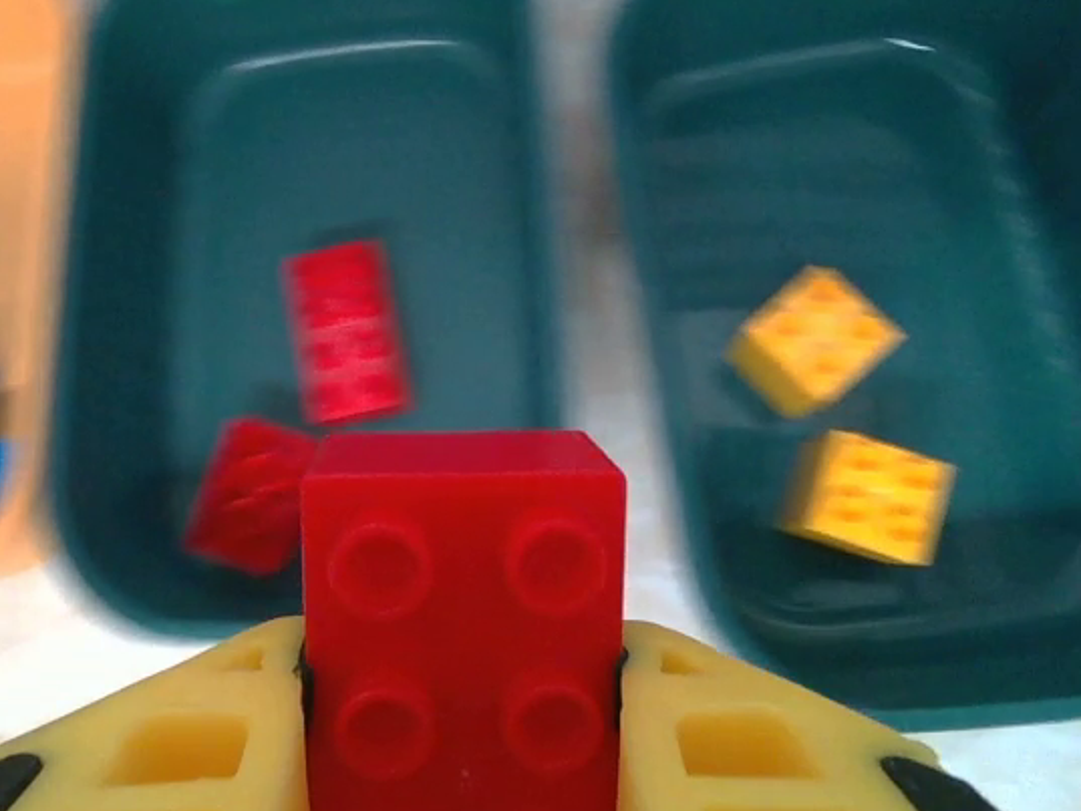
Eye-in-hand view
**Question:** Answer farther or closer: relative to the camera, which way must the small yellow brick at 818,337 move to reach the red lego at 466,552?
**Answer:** closer

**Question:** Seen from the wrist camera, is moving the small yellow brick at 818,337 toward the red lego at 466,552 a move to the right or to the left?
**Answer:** left

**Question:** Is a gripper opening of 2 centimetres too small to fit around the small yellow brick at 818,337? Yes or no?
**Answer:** Yes.

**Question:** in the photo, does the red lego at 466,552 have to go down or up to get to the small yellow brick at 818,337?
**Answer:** up

